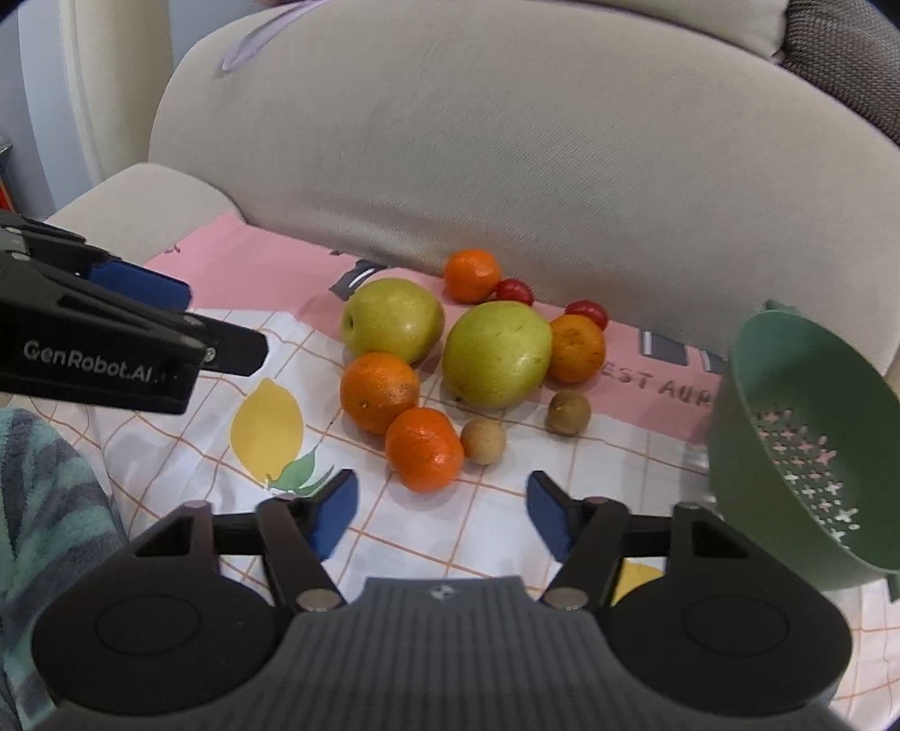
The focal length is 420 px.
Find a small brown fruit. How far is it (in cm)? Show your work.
Pixel: (570, 409)
Opposite edges: (562, 435), (576, 392)
Size in pixels = √((576 - 562)² + (435 - 392)²) = 45 px
True size ≈ 2.8 cm
Distance from the camera = focal length · true size / size in pixels = 420 · 2.8 / 45 = 26.1 cm
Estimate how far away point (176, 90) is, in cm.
40.2
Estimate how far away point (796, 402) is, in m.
0.245
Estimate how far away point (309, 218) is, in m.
0.403
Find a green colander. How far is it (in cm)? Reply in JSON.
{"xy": [804, 432], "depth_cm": 24.4}
